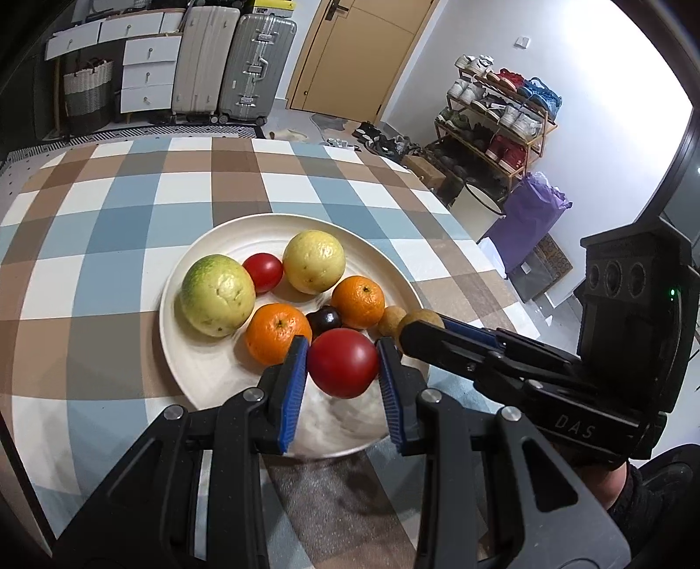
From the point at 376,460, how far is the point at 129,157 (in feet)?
1.42

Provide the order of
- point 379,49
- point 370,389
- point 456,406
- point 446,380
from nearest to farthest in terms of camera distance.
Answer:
point 456,406 < point 370,389 < point 446,380 < point 379,49

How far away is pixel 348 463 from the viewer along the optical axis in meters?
0.14

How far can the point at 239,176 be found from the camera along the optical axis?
30.1cm

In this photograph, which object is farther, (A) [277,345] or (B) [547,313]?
(B) [547,313]

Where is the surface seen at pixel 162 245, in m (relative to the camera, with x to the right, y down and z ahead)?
(-0.157, -0.025, 0.197)

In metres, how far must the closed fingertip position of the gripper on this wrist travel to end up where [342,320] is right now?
0.07

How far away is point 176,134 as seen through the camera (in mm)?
1151

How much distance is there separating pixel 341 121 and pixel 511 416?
98.57 inches

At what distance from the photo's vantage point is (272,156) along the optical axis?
36.0 cm

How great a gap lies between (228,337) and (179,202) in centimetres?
16.4

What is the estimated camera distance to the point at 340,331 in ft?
0.38

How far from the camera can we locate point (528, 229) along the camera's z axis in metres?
1.11

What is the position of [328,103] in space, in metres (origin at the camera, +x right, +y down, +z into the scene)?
(-0.121, -1.501, 2.041)

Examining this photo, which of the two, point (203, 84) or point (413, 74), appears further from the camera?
point (413, 74)

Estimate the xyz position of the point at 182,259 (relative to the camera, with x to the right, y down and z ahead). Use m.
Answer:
(-0.112, -0.010, 0.166)

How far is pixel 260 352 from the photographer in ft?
0.49

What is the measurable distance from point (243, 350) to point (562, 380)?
183 millimetres

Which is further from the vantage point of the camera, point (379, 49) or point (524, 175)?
point (379, 49)

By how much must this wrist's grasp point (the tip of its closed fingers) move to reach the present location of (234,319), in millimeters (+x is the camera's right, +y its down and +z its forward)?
(-62, -9, 15)

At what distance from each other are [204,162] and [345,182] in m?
0.20

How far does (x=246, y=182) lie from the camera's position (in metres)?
0.30

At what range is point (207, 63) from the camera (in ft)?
3.36

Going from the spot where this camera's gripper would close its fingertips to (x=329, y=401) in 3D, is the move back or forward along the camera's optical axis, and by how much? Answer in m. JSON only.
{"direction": "forward", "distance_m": 0.035}

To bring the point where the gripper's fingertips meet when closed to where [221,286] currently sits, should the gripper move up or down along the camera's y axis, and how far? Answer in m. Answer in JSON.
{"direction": "up", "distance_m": 0.028}

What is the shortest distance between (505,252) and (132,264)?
149.7cm

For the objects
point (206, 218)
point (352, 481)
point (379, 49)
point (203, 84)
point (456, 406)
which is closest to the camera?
point (456, 406)
